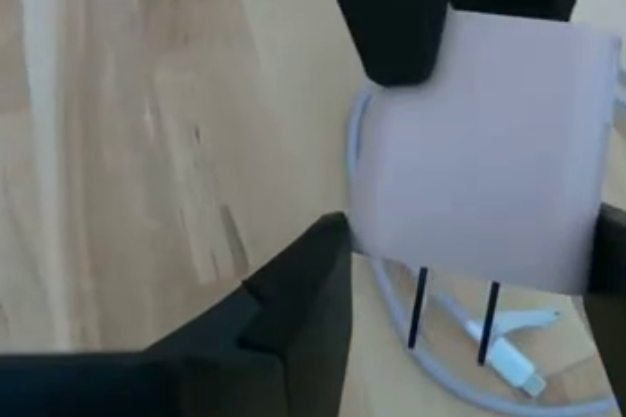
**how should u move the fingers to reach the charger (side, height, depth)
In centimeters, please. Answer in a sentence.**
Your fingertips get to the charger if you move the hand 0.6 centimetres to the right, 1.9 centimetres up and 0.5 centimetres back.

